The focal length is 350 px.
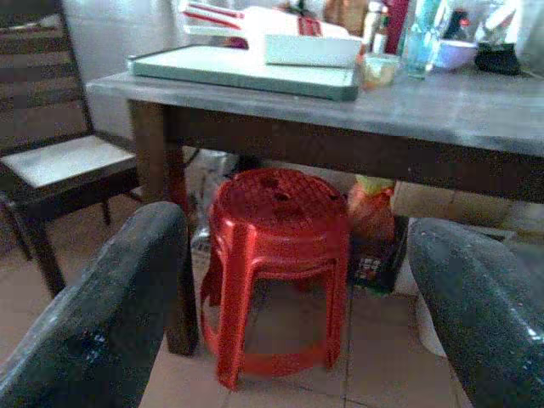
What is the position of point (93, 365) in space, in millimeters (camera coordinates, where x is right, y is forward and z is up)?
(-30, 57, -27)

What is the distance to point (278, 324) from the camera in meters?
0.989

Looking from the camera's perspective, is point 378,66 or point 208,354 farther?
point 208,354

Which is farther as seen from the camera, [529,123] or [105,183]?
[105,183]

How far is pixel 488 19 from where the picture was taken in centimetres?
88.4

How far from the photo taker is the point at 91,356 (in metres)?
0.057

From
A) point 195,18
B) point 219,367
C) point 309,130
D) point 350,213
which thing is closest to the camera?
point 309,130

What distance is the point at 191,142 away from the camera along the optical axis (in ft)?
1.826

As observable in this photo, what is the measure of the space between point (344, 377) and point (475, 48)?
868 mm

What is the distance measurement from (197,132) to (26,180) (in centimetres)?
52.1

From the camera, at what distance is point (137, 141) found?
57.3 centimetres

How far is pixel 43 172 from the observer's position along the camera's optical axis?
82.8 cm

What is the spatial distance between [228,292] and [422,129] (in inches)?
19.34

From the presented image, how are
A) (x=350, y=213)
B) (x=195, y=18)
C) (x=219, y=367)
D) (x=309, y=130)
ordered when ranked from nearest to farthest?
(x=309, y=130) < (x=195, y=18) < (x=219, y=367) < (x=350, y=213)

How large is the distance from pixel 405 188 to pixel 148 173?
27.07 inches

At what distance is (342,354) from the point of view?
36.70 inches

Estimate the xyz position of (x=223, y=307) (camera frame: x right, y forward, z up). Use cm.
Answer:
(-11.0, 74.4, -22.1)

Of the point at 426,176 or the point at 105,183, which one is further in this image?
the point at 105,183

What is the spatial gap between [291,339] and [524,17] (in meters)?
1.019

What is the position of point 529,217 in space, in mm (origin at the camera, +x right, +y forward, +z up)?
(701, 943, -35)

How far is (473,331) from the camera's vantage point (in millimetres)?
70

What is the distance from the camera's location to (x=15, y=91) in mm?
927

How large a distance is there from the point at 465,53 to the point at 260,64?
52.1 centimetres
